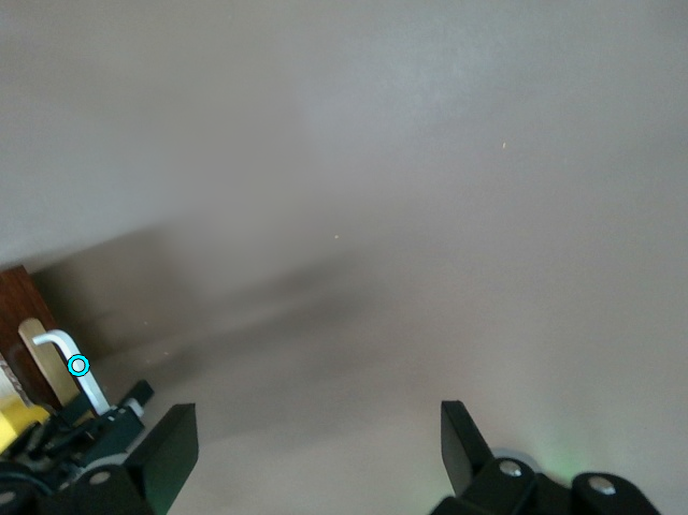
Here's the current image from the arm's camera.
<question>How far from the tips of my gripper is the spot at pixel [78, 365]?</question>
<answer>41.4 cm.</answer>
